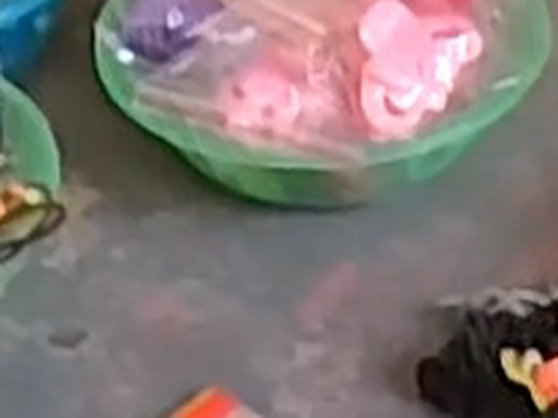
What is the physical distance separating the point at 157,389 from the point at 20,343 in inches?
3.02

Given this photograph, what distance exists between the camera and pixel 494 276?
932 millimetres

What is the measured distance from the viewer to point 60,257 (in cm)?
95.5

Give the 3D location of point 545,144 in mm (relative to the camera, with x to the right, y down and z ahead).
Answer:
(150, -36, 1024)

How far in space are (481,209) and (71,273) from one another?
0.221 metres

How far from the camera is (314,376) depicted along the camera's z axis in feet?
2.892

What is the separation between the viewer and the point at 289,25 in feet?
3.085

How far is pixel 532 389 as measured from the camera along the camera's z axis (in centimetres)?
81.1

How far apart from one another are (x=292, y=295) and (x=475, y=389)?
0.418 ft

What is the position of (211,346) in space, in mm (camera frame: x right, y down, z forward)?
(-33, 68, 905)

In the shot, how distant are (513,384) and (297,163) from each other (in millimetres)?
163

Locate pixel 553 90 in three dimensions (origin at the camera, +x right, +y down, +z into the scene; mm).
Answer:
(161, -69, 1065)

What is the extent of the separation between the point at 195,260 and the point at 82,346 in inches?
3.28

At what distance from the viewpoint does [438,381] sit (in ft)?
2.812

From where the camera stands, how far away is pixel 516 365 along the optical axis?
2.742 ft

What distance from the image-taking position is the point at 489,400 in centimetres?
84.0

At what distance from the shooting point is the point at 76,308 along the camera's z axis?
3.044 feet
